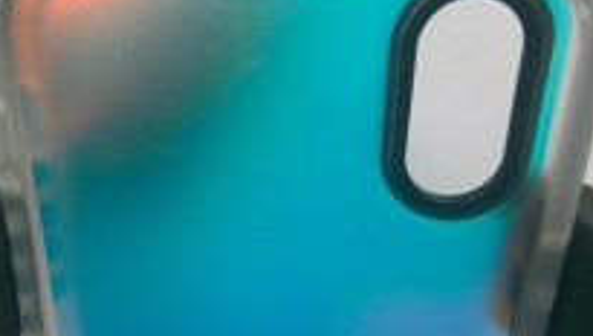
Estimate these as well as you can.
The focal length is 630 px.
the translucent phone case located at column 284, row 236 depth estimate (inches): 3.2
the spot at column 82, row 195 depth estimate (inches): 3.0
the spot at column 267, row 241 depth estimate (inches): 3.2
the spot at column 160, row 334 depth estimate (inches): 3.3
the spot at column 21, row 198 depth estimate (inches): 3.0
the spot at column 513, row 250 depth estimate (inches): 3.3
